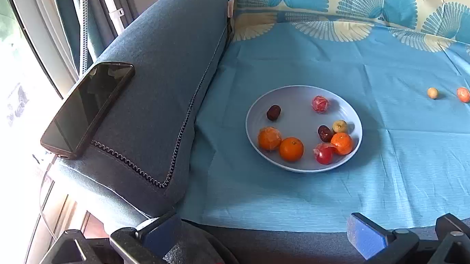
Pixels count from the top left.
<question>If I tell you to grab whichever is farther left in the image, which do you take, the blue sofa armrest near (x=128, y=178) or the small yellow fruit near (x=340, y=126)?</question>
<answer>the blue sofa armrest</answer>
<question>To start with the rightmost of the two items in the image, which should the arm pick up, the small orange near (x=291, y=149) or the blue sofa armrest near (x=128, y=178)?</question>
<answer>the small orange</answer>
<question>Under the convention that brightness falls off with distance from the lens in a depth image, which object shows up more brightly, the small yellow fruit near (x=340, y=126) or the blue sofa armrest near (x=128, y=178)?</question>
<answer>the blue sofa armrest</answer>
